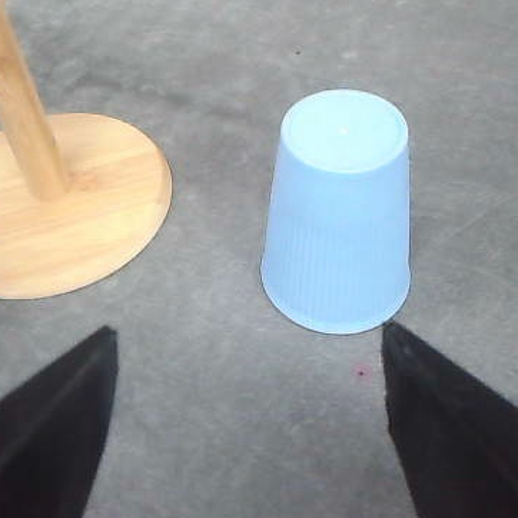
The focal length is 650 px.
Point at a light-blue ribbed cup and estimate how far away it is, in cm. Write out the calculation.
Pixel: (335, 265)
Edge pixels: (335, 90), (335, 332)
Size in the image = 332 - 90 = 242 px
Physical size ≈ 12.5 cm
Distance = focal length × physical size / size in the image = 650 × 12.5 / 242 = 33.6 cm
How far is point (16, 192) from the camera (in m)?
0.403
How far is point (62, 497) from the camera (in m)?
0.096
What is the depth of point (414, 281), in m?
0.361
